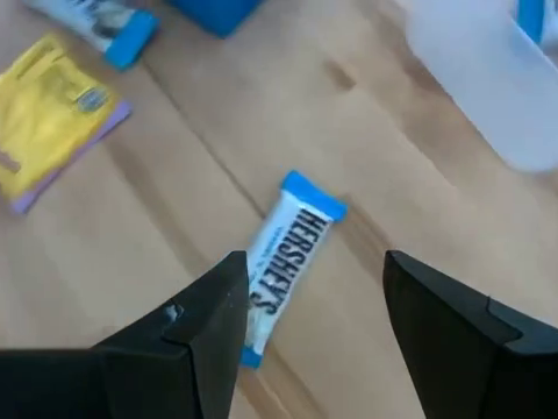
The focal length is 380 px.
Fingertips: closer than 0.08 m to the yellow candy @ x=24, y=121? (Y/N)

N.

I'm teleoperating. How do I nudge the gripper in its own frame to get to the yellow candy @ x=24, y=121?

0.144 m to the left, 0.029 m up and 0.096 m forward.

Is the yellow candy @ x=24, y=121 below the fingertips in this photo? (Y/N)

N.

